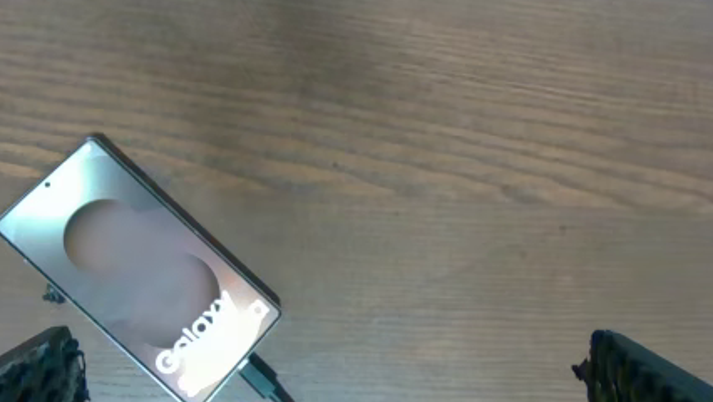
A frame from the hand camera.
Prompt: How much jaw opening does the phone at pixel (136, 275) require? Give it in inches. Format: JSON
Response: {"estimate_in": 3.2}

Prompt: How long is the phone at pixel (136, 275), measured along its longest visible side? Give it in inches. Format: JSON
Response: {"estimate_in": 6.4}

Prompt: How far from the camera would you say the phone at pixel (136, 275) is? Give it in inches. Format: JSON
Response: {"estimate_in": 12.9}

